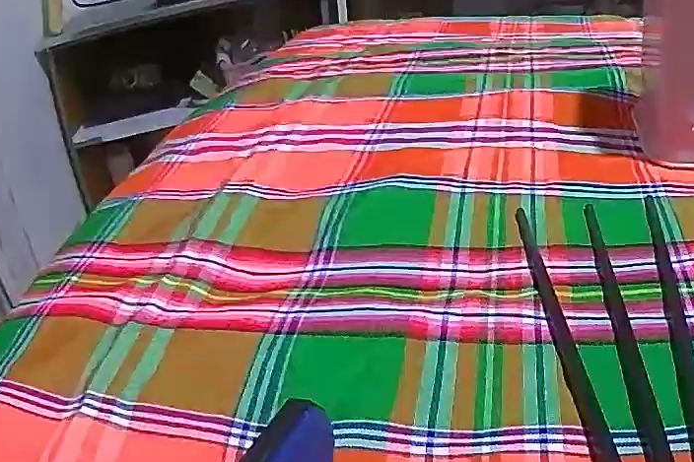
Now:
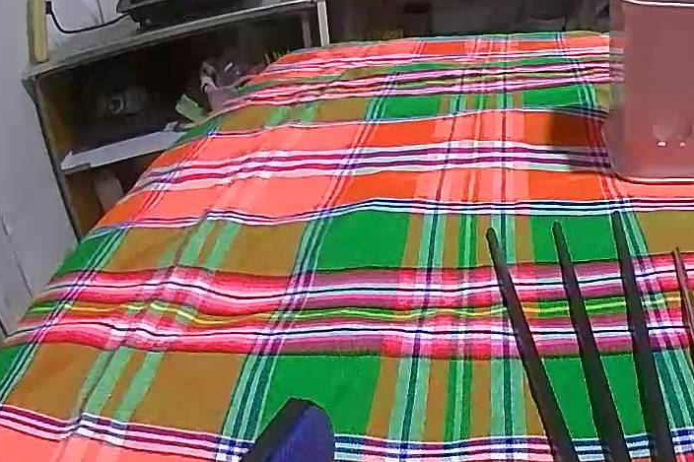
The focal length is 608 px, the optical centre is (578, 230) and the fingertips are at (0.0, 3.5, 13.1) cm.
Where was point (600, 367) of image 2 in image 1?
[637, 356]
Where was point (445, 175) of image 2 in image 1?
[472, 153]
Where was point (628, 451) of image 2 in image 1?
[668, 444]
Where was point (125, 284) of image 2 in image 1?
[136, 256]
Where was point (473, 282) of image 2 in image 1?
[503, 263]
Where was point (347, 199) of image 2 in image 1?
[370, 175]
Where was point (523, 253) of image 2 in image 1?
[555, 235]
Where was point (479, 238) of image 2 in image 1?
[508, 219]
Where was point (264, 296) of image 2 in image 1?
[282, 272]
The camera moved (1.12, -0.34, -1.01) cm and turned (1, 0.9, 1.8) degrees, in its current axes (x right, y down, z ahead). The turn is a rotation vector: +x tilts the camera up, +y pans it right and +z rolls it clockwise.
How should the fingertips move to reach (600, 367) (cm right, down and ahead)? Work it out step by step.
In image 1: (637, 356)
Lens distortion: small
Without the rotation = (637, 356) rotated by (-1, -0.9, -1.8) degrees = (632, 365)
Shift in x = 632 - 600 = 32 px
Pixels from centre = 632 - 578 = 54 px
Depth = (focal length * move right - pixels from centre * move ahead) / shift = (608 * 1.12 - 54 * (-1.01)) / 32 = (680.96 - (-54.54)) / 32 = 735.5 / 32 = 23.0 cm
Right of the camera = (x - centre x) * depth / focal length = (600 - 578) * 23.0 / 608 = 0.8 cm
Down from the camera = (y - centre y) * depth / focal length = (367 - 230) * 23.0 / 608 = 5.2 cm
Offset = (right, down, depth) - fingertips = (0.8, 5.2, 23.0) - (0.0, 3.5, 13.1) = (0.8, 1.7, 9.9) cm
Is that point where the fingertips would close? no
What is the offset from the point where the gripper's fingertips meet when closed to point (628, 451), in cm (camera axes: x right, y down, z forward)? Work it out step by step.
In image 1: (668, 444)
Lens distortion: small
Without the rotation = (668, 444) rotated by (-1, -0.9, -1.8) degrees = (666, 453)
Shift in x = 666 - 628 = 38 px
Pixels from centre = 666 - 578 = 88 px
Depth = (focal length * move right - pixels from centre * move ahead) / shift = (608 * 1.12 - 88 * (-1.01)) / 38 = (680.96 - (-88.88)) / 38 = 769.84 / 38 = 20.3 cm
Right of the camera ~ 1.7 cm
Down from the camera ~ 7.8 cm
Offset = (right, down, depth) - fingertips = (1.7, 7.8, 20.3) - (0.0, 3.5, 13.1) = (1.7, 4.3, 7.2) cm
Is that point where the fingertips would close? no
